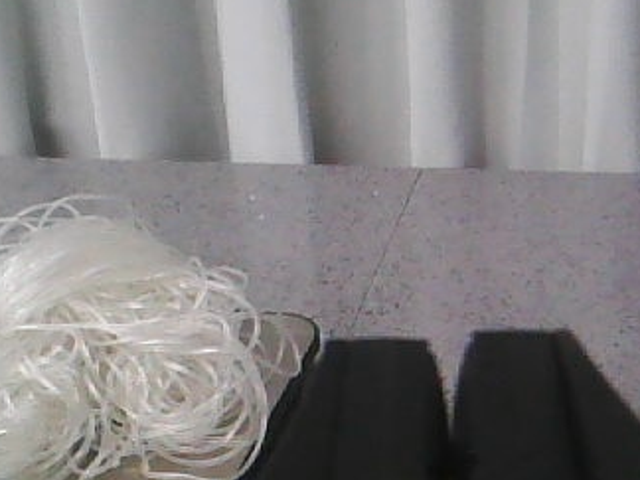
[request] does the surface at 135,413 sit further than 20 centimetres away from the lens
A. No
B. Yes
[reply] B. Yes
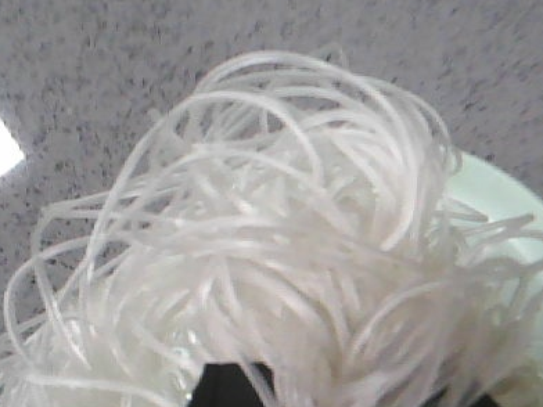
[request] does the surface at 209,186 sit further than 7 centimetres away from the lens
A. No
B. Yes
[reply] B. Yes
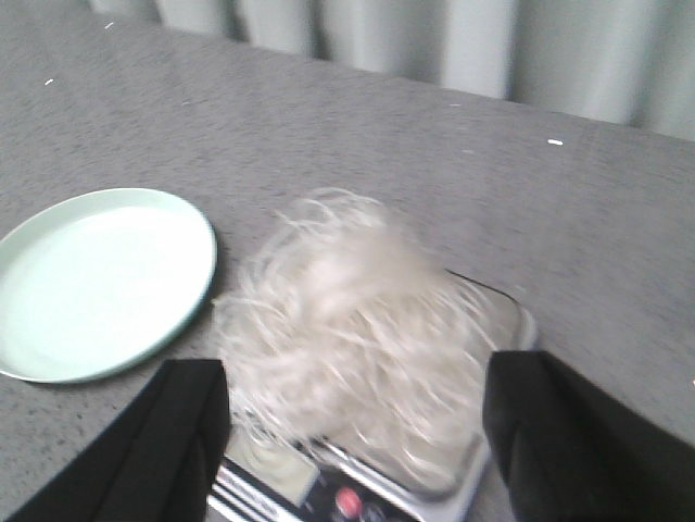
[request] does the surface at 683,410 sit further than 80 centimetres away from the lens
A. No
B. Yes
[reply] A. No
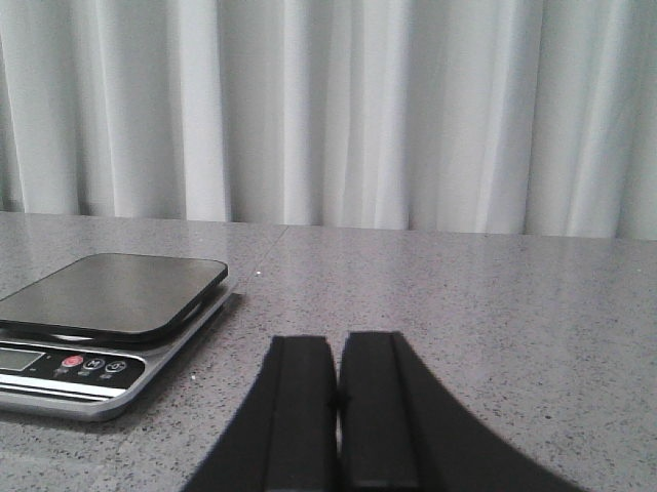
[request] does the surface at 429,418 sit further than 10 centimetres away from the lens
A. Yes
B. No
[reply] B. No
